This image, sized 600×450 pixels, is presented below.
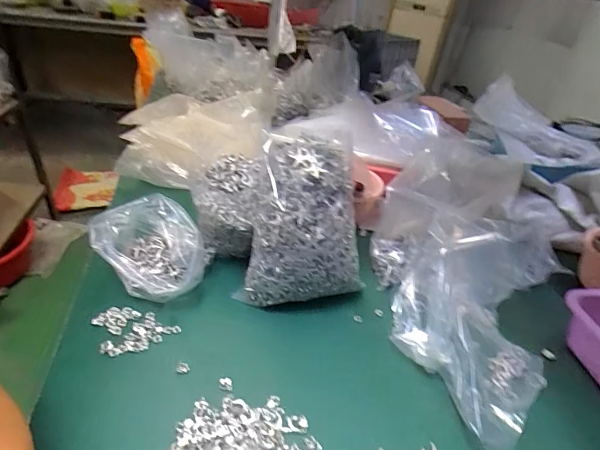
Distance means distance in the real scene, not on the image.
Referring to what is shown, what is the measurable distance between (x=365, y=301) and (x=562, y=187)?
1.500ft

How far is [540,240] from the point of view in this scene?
65.7 cm

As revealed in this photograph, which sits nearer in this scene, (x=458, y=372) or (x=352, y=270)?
(x=458, y=372)

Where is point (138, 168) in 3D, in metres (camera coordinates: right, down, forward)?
(-0.336, -0.117, 0.783)

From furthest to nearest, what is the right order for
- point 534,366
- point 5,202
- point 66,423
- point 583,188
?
point 5,202
point 583,188
point 534,366
point 66,423

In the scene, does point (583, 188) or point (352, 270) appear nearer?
point (352, 270)

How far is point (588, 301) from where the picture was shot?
52.2 cm

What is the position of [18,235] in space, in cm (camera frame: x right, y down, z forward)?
(-106.3, 4.1, 141.9)

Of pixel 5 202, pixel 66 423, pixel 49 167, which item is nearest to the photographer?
pixel 66 423

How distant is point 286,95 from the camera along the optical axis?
110.1 centimetres

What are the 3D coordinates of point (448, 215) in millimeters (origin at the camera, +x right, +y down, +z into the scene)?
(222, -14, 563)

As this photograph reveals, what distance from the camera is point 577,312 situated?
52.3 centimetres

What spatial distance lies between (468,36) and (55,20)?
202.6cm

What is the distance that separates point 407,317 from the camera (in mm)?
520

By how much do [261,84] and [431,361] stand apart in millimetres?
902

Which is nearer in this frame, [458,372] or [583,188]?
[458,372]

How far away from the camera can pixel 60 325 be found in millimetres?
465

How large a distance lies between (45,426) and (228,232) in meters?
0.298

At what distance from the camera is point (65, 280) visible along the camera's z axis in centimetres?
145.2

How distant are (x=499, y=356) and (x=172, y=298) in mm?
451

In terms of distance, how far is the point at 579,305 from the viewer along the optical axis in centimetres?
52.3

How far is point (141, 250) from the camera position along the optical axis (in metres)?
0.559

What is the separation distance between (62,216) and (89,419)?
163.4 centimetres
